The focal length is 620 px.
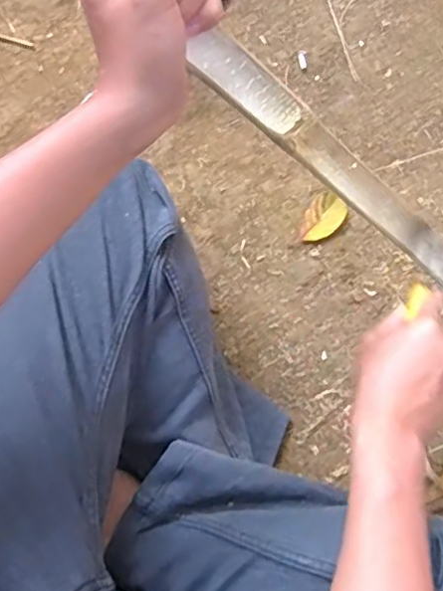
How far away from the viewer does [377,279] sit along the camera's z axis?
76.8cm

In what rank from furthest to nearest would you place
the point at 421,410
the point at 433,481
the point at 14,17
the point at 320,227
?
the point at 14,17 → the point at 320,227 → the point at 433,481 → the point at 421,410

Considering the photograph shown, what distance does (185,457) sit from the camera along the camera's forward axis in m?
0.585

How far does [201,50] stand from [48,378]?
0.288 metres

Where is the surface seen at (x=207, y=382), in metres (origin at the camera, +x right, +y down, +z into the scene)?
(-0.012, 0.079, 0.609)

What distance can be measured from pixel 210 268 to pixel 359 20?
45.8 cm

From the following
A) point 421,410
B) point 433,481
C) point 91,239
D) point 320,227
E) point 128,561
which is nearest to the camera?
point 421,410

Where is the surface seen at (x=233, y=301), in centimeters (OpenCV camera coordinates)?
(1.6, 0.5, 76.7)

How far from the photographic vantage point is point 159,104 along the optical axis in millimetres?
352

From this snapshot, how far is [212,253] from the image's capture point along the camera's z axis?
2.578 feet

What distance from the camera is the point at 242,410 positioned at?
0.694 meters

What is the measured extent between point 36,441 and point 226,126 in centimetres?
50.5

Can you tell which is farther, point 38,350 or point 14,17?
point 14,17

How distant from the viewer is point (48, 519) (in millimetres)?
488

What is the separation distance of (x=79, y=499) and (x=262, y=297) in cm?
33.6

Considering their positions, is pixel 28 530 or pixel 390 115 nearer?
pixel 28 530

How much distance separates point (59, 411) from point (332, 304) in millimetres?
366

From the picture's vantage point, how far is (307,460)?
71.1 cm

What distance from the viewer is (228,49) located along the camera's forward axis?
0.396m

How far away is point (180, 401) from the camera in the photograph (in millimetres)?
604

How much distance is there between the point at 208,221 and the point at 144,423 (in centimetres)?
29.3

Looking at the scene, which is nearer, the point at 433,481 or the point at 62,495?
the point at 62,495

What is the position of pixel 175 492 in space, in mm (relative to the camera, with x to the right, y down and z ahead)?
(-39, 171, 586)
